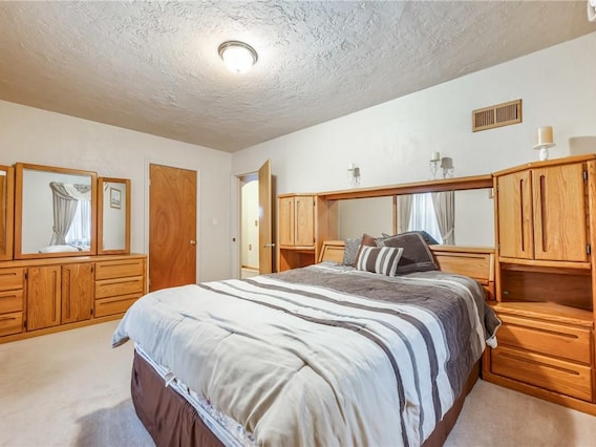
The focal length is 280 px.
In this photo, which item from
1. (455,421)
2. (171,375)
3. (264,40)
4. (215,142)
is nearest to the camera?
(171,375)

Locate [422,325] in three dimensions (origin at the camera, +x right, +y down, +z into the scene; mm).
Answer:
(556, 456, 1213)

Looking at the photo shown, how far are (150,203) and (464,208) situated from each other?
4.08m

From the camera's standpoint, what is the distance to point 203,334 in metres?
1.14

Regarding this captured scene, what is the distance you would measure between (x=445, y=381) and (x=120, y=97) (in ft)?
12.0

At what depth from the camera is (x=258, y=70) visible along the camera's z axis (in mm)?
2418

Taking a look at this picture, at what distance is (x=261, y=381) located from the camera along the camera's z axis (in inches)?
32.6

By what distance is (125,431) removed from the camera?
63.0 inches

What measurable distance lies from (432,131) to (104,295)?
4.15 m

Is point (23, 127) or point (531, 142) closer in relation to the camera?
point (531, 142)

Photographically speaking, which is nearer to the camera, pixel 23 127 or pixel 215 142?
pixel 23 127

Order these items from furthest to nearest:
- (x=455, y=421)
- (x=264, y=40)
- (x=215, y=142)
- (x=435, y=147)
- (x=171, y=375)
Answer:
(x=215, y=142) > (x=435, y=147) > (x=264, y=40) > (x=455, y=421) > (x=171, y=375)

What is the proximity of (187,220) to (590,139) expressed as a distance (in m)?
4.74

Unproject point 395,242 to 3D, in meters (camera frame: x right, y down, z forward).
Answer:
(0.93, 0.18, 2.60)

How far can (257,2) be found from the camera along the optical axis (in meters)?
1.70

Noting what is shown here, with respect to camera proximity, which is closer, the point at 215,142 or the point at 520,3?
the point at 520,3

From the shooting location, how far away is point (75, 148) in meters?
3.54

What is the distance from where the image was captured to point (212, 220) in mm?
4817

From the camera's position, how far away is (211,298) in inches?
62.4

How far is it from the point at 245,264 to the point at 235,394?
17.4 ft

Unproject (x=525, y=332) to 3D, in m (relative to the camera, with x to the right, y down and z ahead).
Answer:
(1.59, 0.76, 1.88)

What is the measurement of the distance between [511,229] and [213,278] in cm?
427

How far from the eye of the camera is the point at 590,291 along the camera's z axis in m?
1.91
